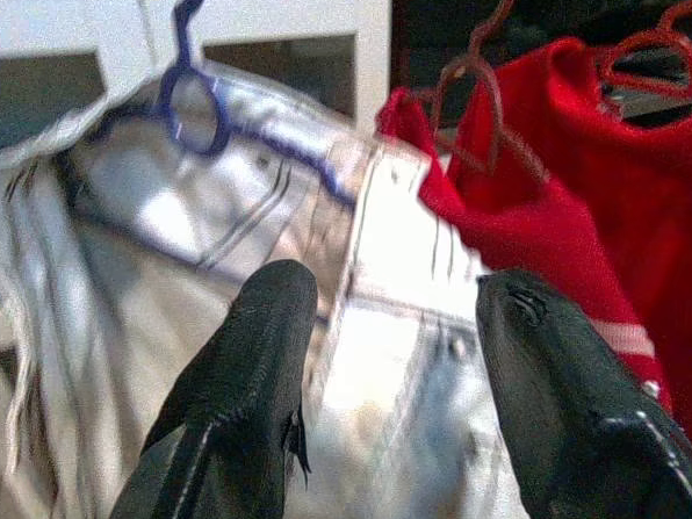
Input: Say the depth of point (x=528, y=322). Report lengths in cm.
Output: Seen from the camera, point (x=528, y=322) lies at a depth of 7.5 cm.
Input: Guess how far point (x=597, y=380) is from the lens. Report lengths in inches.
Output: Along the camera's viewing axis, point (x=597, y=380) is 2.5 in out.
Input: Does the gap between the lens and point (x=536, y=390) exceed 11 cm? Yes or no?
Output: no
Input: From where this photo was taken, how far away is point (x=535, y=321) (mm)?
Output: Point (x=535, y=321) is at a depth of 75 mm.
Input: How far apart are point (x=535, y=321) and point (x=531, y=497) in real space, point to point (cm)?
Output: Going straight from point (x=535, y=321) to point (x=531, y=497) covers 2.9 cm.
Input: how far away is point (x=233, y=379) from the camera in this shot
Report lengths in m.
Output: Point (x=233, y=379) sits 0.065 m from the camera.
